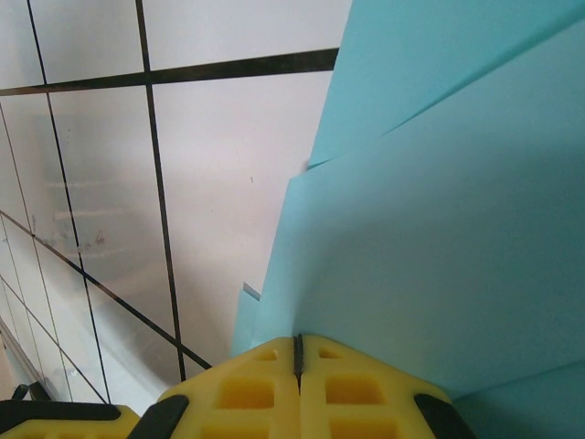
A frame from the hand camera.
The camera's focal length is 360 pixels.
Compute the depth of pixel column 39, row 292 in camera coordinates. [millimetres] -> 300 mm.
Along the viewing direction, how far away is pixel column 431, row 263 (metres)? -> 0.066 m.
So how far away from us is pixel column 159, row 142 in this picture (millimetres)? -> 118 mm.
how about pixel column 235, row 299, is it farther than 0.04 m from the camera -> Yes.
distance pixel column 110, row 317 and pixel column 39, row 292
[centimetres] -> 15.5 cm.
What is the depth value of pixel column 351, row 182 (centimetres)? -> 7.3 cm.
